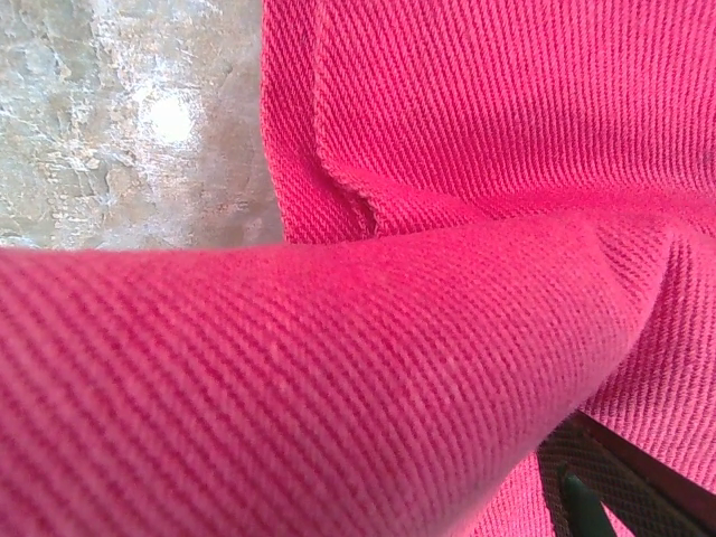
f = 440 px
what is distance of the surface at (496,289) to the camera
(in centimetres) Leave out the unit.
6.6
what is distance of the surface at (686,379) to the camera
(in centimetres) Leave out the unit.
8.8
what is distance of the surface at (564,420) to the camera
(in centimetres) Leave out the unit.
8.0
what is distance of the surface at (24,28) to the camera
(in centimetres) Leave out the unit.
7.8
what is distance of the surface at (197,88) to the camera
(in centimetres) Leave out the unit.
8.4
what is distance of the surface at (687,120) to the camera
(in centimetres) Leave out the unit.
9.1
